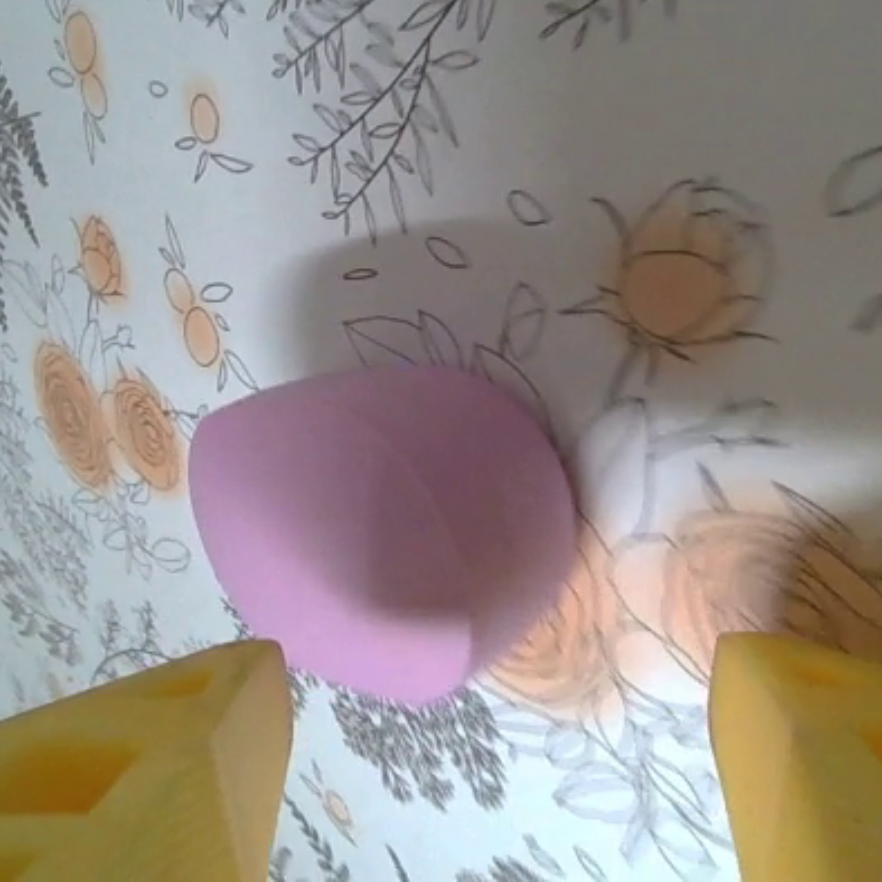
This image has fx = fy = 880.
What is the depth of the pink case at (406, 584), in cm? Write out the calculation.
Physical size ≈ 4.0 cm
Opposite edges: (346, 373), (439, 700)
Size in pixels = √((439 - 346)² + (700 - 373)²) = 340 px
Distance = focal length · physical size / size in pixels = 880 · 4.0 / 340 = 10.4 cm
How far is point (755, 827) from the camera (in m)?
0.08
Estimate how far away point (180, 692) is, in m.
0.08
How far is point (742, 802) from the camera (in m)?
0.09
